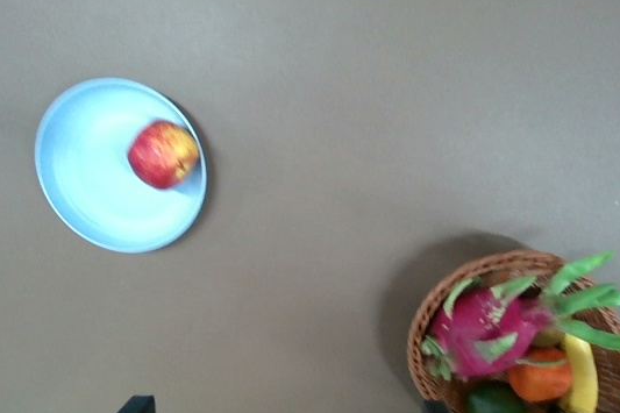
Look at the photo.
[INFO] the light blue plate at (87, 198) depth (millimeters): 550
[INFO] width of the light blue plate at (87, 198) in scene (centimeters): 20.3
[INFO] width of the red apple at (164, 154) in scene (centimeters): 6.5
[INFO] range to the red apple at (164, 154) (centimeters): 46.7
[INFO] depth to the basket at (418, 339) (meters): 0.517
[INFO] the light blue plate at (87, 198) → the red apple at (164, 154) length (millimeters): 152
